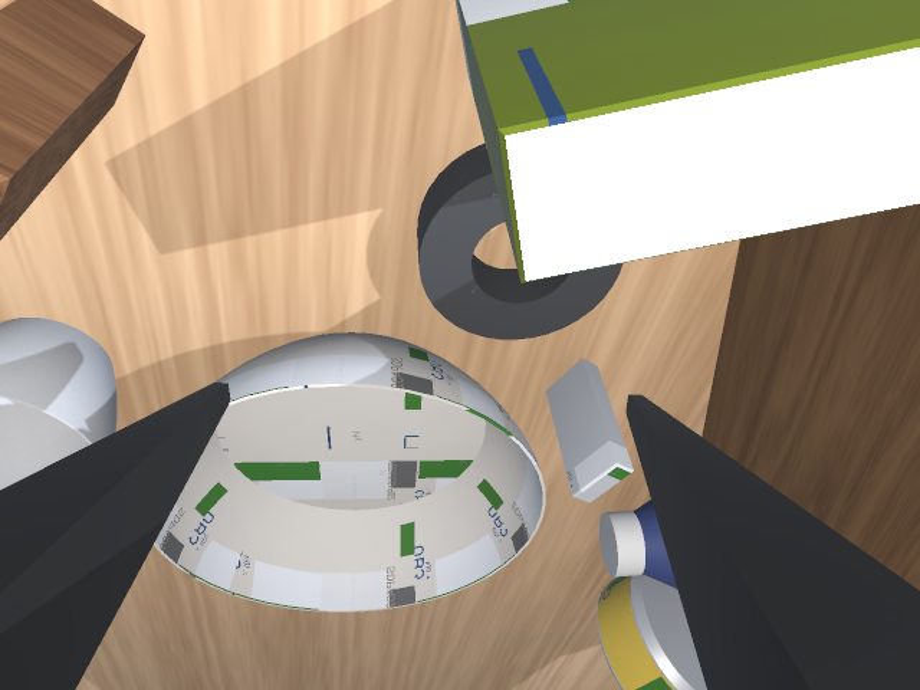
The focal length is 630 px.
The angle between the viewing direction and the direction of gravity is 43 deg.
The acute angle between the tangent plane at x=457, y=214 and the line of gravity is 90 deg.
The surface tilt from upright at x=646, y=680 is 37 deg.
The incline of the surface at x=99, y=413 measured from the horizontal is 82 deg.
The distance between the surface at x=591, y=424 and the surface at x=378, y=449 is 9 cm.
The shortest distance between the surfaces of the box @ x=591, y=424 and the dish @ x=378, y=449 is 1 cm.
